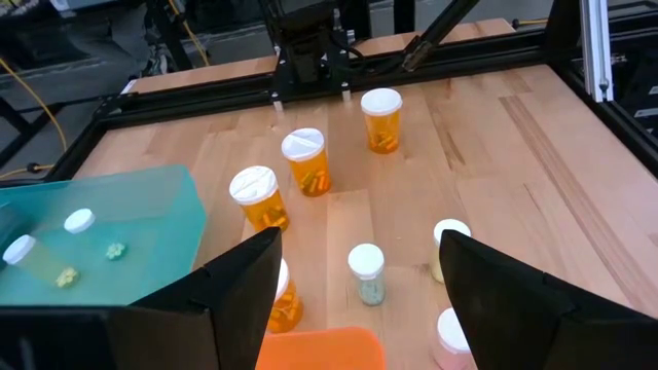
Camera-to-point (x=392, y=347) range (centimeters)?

26.5

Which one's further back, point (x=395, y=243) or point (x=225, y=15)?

point (x=225, y=15)

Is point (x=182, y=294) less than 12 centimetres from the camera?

Yes

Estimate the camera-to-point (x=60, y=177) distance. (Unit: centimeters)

46.2

